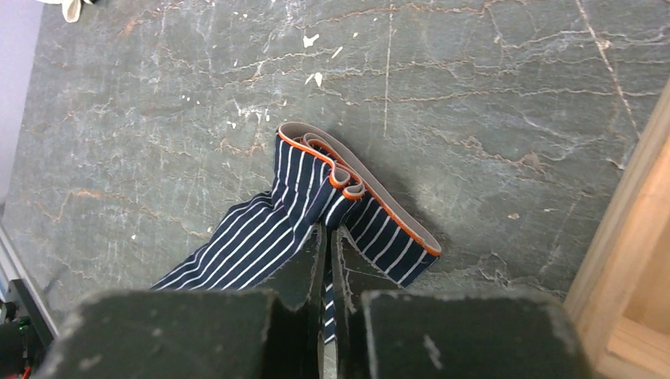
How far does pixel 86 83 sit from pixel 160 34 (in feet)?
0.484

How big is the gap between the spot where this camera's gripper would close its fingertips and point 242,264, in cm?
6.5

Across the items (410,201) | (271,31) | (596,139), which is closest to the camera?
(596,139)

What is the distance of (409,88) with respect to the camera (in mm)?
161

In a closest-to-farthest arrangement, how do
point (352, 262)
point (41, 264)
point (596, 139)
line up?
point (352, 262), point (596, 139), point (41, 264)

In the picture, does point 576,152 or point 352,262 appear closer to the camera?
point 352,262

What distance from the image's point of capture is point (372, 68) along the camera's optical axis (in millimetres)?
173

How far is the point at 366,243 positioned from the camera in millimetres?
151

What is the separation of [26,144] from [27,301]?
21.5cm

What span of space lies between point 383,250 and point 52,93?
0.492m

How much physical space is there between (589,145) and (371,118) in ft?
0.298

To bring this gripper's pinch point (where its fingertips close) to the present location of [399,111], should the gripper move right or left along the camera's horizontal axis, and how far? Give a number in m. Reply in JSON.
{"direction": "right", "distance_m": 0.033}

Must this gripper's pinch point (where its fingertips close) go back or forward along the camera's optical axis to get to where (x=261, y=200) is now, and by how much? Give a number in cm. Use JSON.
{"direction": "forward", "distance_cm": 4.2}

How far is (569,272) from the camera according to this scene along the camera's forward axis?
12.3 centimetres

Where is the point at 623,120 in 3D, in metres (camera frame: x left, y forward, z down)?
(-0.100, 0.117, -0.024)

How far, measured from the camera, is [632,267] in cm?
7.7

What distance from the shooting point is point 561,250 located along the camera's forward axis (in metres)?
0.125

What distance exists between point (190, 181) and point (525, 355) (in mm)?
256

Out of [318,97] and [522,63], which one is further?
[318,97]

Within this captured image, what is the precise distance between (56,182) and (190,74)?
10.84 inches

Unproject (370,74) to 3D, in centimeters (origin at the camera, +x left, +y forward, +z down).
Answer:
(-1.9, 17.3, -5.9)

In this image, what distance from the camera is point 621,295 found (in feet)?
0.254

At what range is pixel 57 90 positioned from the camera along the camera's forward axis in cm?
42.0

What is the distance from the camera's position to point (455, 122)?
149 millimetres

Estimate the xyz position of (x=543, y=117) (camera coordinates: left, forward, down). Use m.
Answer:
(-0.081, 0.130, -0.028)

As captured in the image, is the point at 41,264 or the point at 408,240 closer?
the point at 408,240

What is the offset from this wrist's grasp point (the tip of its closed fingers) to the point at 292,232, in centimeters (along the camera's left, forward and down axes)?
(1.8, 1.9, 0.4)
